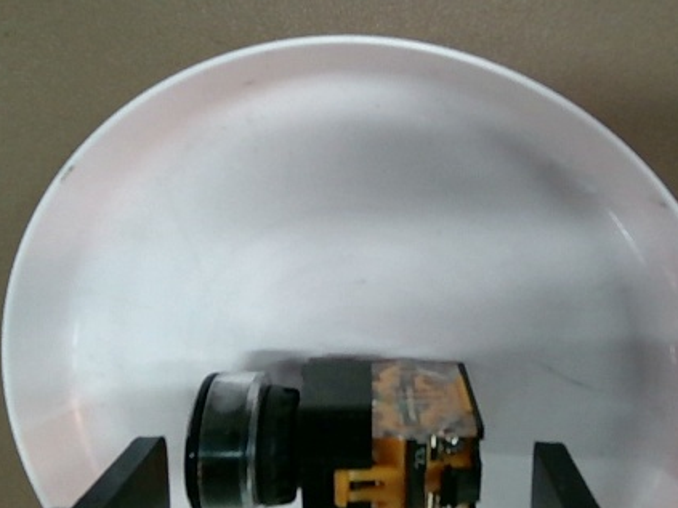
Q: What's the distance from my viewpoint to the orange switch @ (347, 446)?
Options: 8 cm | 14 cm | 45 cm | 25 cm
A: 14 cm
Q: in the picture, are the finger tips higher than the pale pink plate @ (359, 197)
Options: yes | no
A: no
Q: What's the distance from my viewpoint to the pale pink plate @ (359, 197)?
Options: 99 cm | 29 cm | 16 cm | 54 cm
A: 16 cm
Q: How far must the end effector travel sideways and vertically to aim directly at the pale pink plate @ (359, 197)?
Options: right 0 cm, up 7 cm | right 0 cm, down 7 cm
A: right 0 cm, up 7 cm
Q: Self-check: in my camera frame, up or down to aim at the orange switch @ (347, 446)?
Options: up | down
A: up
